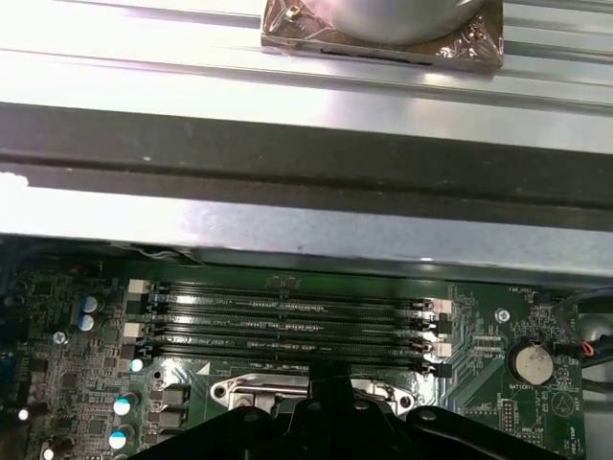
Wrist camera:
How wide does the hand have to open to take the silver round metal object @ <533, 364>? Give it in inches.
0.8 inches
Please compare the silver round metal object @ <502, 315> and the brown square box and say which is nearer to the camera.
The silver round metal object.
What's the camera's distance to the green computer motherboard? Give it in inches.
About 6.9 inches.
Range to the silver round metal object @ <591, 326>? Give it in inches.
Depth: 8.6 inches.
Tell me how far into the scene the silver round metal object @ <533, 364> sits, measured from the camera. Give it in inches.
Its depth is about 7.6 inches.
